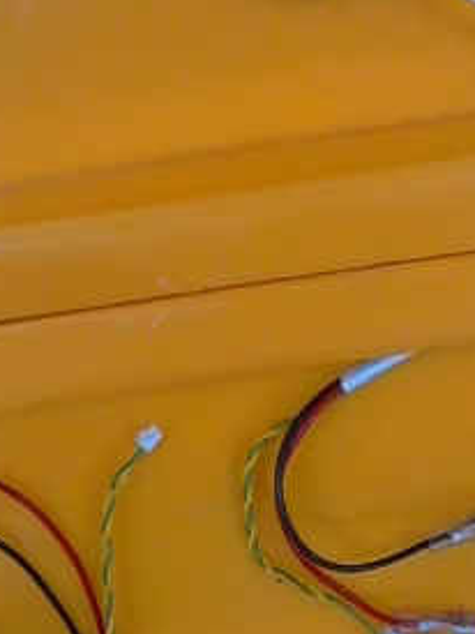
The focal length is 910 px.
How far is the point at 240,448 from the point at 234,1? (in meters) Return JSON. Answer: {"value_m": 0.102}
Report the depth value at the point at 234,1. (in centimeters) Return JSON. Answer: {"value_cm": 20.3}
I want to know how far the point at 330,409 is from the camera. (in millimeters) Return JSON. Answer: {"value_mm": 221}
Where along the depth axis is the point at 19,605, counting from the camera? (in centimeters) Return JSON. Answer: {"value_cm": 23.5}
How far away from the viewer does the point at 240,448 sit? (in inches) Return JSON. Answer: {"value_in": 8.8}
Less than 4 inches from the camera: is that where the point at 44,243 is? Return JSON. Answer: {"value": false}
